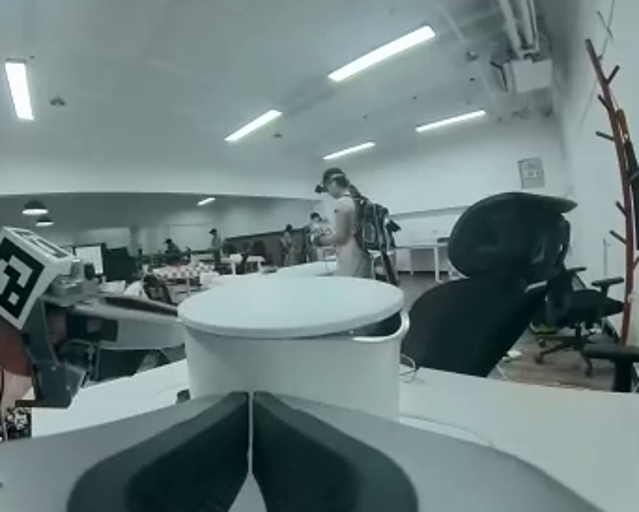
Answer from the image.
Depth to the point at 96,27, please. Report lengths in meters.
About 2.001m.
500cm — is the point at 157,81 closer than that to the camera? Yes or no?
Yes
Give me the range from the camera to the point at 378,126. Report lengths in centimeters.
About 599.3cm from the camera.
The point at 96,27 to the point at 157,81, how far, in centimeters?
135.4cm or so.
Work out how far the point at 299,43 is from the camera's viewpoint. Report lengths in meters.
It's about 3.337m away.
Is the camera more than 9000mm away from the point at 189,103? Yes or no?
No
